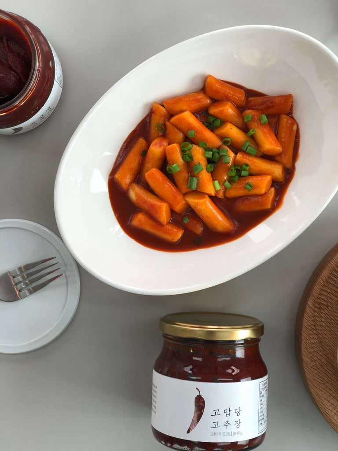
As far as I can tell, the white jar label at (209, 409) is 0.422 meters from the camera.
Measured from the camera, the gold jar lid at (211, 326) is 0.429 meters away.
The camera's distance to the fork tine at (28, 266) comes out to 0.480 meters.
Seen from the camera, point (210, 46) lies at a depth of 0.441 meters.
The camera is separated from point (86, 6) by 0.489 meters.
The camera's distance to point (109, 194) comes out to 0.466 meters.
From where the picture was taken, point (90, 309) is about 0.497 meters away.
